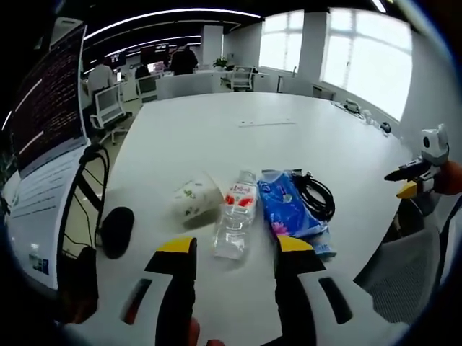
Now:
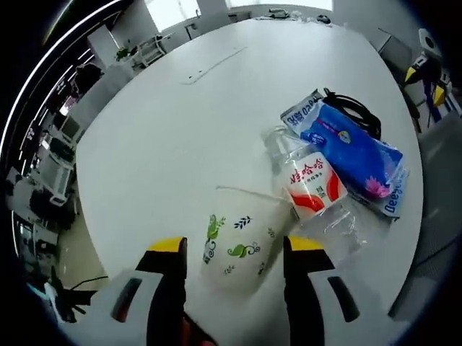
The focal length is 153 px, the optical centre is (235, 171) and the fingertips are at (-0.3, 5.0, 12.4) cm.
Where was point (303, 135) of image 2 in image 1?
[260, 182]
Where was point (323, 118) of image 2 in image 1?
[280, 181]
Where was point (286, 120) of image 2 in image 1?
[264, 174]
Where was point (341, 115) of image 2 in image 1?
[292, 184]
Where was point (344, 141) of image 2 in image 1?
[284, 200]
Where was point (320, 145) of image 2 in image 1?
[264, 191]
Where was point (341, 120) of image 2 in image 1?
[290, 187]
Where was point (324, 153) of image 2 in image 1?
[263, 196]
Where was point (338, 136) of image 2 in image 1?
[283, 195]
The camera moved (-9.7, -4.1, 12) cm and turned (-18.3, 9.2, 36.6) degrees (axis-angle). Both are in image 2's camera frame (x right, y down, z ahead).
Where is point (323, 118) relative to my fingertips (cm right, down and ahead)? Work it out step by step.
Match in image 1: (280, 181)
Lens distortion: too large to triangulate
Depth ≈ 15.5 cm
Right of the camera ≈ 10.6 cm
Down from the camera ≈ -6.4 cm
Offset = (right, down, depth) − fingertips = (10.6, -6.4, 15.5) − (-0.3, 5.0, 12.4) = (10.9, -11.4, 3.1) cm
If I closed now, would that point be between the fingertips? no
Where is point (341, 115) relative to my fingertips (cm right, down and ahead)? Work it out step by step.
Match in image 1: (292, 184)
Lens distortion: too large to triangulate
Depth ≈ 14.4 cm
Right of the camera ≈ 12.8 cm
Down from the camera ≈ -6.8 cm
Offset = (right, down, depth) − fingertips = (12.8, -6.8, 14.4) − (-0.3, 5.0, 12.4) = (13.1, -11.8, 2.0) cm
If I closed now, would that point be between the fingertips? no
